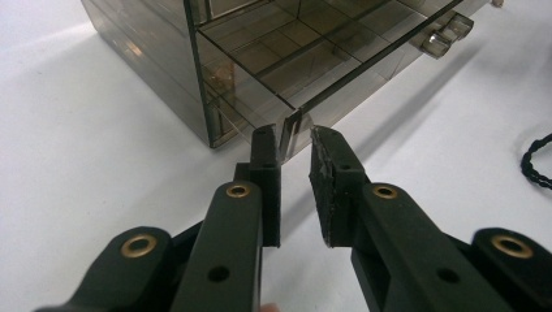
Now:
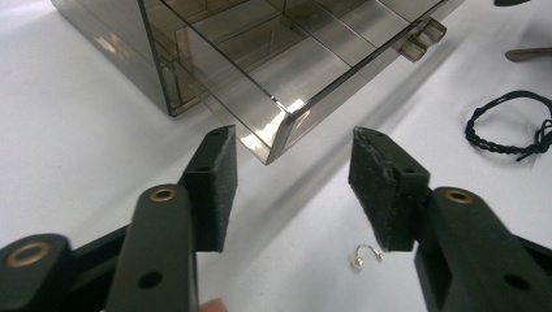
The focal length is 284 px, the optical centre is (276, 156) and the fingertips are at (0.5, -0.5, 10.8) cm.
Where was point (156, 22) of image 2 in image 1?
[205, 61]
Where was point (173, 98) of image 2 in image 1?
[216, 131]
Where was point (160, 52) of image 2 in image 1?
[207, 90]
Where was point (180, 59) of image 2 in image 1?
[224, 94]
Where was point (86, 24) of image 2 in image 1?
[128, 50]
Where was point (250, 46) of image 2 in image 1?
[292, 74]
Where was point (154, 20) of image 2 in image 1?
[204, 61]
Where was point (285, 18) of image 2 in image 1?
[328, 43]
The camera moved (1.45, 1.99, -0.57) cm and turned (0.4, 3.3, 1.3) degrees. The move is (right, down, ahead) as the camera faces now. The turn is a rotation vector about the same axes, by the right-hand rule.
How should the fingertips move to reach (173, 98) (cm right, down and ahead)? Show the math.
In image 1: (216, 131)
Lens distortion: small
Corrected for the turn = (216, 131) rotated by (-0.4, -3.3, -1.3) degrees = (198, 134)
Shift in y = 134 - 98 = 36 px
Pixels from centre = 134 - 156 = -22 px
Depth = (focal length × move down - pixels from centre × move ahead) / shift = (284 × 1.99 - (-22) × (-0.57)) / 36 = (565.16 - 12.54) / 36 = 552.62 / 36 = 15.4 cm
Right of the camera = (x - centre x) × depth / focal length = (173 - 276) × 15.4 / 284 = -5.6 cm
Down from the camera = (y - centre y) × depth / focal length = (98 - 156) × 15.4 / 284 = -3.1 cm
Offset = (right, down, depth) - fingertips = (-5.6, -3.1, 15.4) - (0.5, -0.5, 10.8) = (-6.1, -2.6, 4.6) cm
Between the fingers? no
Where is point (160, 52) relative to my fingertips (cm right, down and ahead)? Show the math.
In image 1: (207, 90)
Lens distortion: small
Corrected for the turn = (207, 90) rotated by (-0.4, -3.3, -1.3) degrees = (188, 93)
Shift in y = 93 - 52 = 41 px
Pixels from centre = 93 - 156 = -63 px
Depth = (focal length × move down - pixels from centre × move ahead) / shift = (284 × 1.99 - (-63) × (-0.57)) / 41 = (565.16 - 35.91) / 41 = 529.25 / 41 = 12.9 cm
Right of the camera = (x - centre x) × depth / focal length = (160 - 276) × 12.9 / 284 = -5.3 cm
Down from the camera = (y - centre y) × depth / focal length = (52 - 156) × 12.9 / 284 = -4.7 cm
Offset = (right, down, depth) - fingertips = (-5.3, -4.7, 12.9) - (0.5, -0.5, 10.8) = (-5.8, -4.2, 2.1) cm
Between the fingers? no
